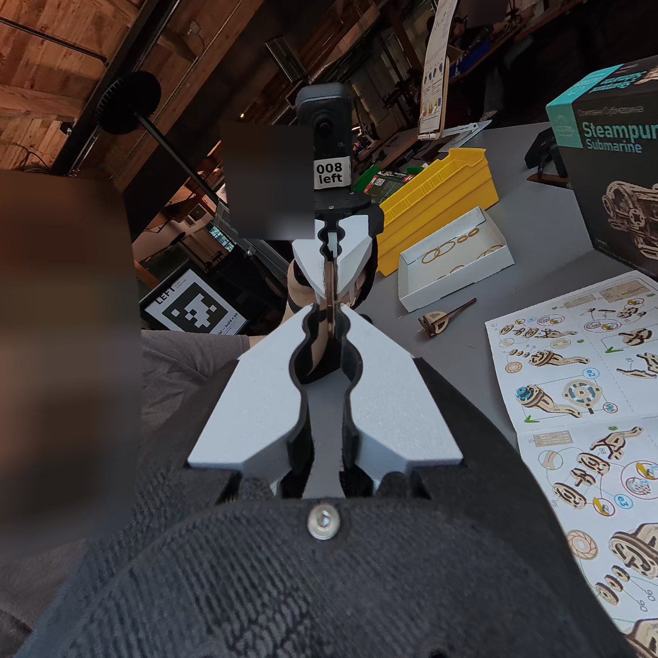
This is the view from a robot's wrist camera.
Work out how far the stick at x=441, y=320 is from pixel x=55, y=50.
They're about 4.68 metres apart.
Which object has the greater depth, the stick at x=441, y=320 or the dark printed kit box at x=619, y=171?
I think the stick.
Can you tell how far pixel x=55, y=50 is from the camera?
Looks like 2.78 metres.
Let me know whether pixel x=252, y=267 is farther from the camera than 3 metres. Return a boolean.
False
